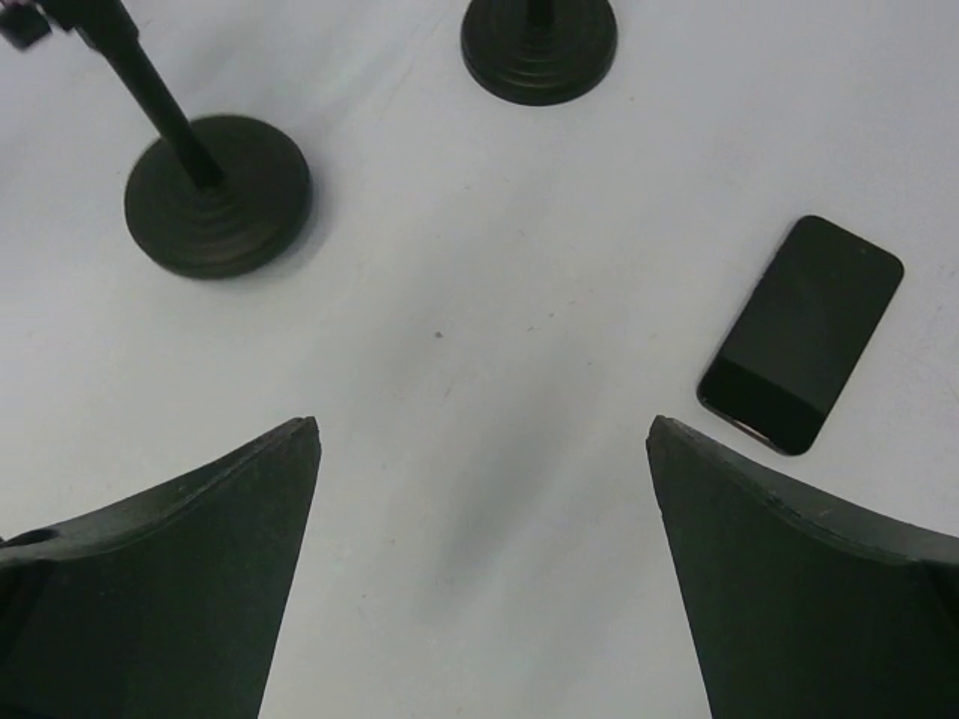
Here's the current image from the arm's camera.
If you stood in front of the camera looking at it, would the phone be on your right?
No.
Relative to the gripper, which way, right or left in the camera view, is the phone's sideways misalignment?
Right.
